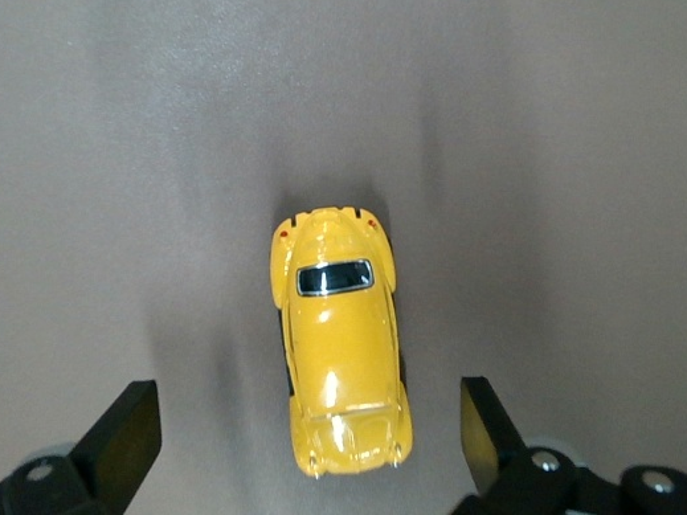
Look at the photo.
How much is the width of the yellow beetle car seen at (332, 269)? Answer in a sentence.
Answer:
The width of the yellow beetle car seen at (332, 269) is 4.2 cm.
